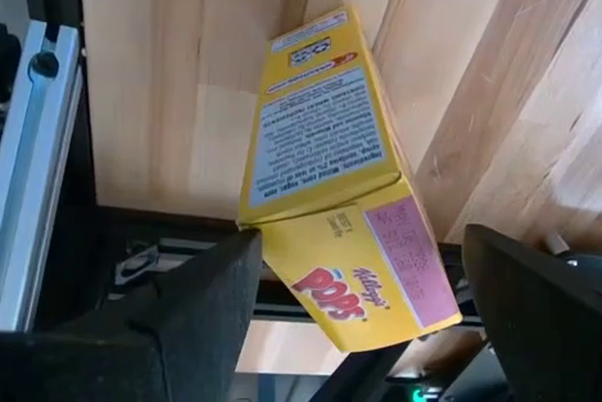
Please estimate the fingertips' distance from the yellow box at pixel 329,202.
I'd put it at 0.016 meters.
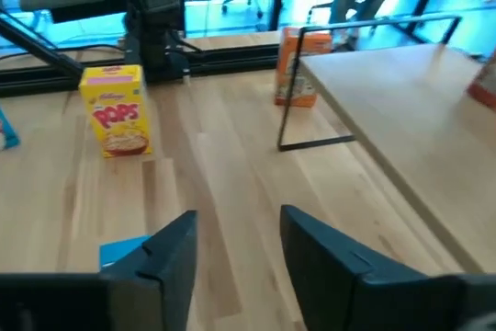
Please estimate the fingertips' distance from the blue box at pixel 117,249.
I'd put it at 0.128 meters.
